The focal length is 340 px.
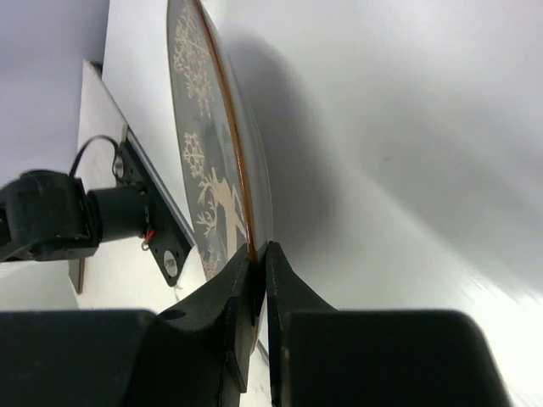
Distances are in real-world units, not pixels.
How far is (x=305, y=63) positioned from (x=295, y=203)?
8.8 centimetres

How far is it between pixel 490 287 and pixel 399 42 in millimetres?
119

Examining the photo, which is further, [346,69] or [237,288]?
[346,69]

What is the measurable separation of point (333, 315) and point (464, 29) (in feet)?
0.496

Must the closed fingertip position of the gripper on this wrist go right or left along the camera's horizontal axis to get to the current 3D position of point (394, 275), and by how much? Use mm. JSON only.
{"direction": "right", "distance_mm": 70}

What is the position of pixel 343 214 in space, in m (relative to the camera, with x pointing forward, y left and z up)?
(0.199, -0.041, -0.005)

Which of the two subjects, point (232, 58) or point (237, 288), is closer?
point (237, 288)

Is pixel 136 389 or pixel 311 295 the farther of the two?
pixel 311 295

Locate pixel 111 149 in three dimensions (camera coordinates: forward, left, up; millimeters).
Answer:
(499, 242, 84)

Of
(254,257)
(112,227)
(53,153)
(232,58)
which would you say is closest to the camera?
(254,257)

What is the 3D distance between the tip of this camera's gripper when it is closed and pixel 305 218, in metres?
0.078

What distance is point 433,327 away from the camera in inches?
1.27

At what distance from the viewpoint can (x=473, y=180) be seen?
14.2 cm

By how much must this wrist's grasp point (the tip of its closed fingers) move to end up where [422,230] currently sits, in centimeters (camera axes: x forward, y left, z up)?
(1.4, -7.8, 0.7)

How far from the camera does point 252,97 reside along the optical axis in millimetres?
241

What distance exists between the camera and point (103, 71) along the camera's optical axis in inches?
19.95

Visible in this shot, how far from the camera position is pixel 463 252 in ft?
0.491

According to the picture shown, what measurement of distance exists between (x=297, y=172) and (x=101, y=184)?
1.536ft

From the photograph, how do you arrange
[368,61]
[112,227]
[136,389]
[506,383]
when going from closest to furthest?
[136,389]
[506,383]
[368,61]
[112,227]

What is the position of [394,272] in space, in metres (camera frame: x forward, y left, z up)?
(0.178, -0.065, -0.035)

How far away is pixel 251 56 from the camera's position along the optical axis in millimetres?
238

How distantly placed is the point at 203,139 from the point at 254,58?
0.240 feet

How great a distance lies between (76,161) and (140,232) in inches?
11.83

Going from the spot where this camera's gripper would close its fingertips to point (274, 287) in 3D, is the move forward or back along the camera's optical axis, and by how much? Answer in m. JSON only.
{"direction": "back", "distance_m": 0.058}

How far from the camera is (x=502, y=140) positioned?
132mm

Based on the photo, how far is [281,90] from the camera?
22.0 centimetres

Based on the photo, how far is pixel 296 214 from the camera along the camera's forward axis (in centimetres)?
22.7
